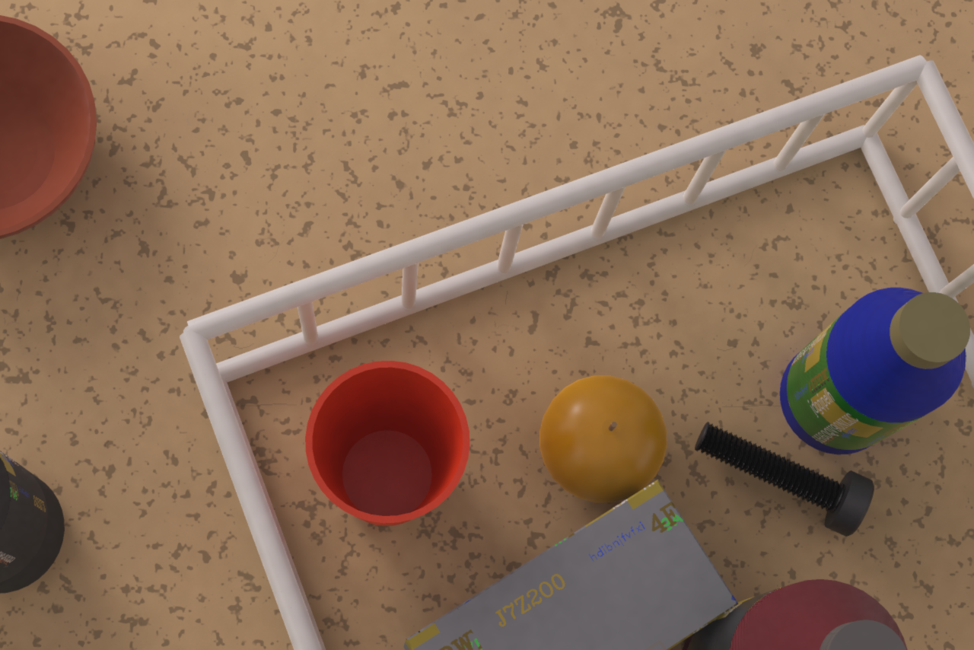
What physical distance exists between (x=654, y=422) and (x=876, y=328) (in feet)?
0.382

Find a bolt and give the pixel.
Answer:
(794, 478)

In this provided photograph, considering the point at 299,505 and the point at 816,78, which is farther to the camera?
the point at 816,78

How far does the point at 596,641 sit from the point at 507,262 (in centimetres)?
19.2

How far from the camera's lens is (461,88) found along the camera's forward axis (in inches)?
32.73

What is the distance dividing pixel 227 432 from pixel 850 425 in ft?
0.930

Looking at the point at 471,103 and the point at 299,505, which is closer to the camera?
the point at 299,505

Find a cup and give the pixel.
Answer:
[387, 442]

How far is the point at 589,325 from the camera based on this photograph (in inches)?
31.68

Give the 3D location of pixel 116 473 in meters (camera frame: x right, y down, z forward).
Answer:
(-0.180, 0.072, 0.772)

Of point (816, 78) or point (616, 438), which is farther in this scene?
point (816, 78)

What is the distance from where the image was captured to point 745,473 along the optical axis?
30.59 inches

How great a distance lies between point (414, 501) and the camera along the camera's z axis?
77.4 cm

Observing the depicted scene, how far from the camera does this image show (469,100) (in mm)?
830

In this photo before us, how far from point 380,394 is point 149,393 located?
12.9cm

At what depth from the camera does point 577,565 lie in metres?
0.702

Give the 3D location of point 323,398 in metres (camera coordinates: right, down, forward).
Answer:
(-0.071, 0.032, 0.686)

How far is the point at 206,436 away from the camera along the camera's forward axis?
779 mm

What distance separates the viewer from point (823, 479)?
0.773 metres
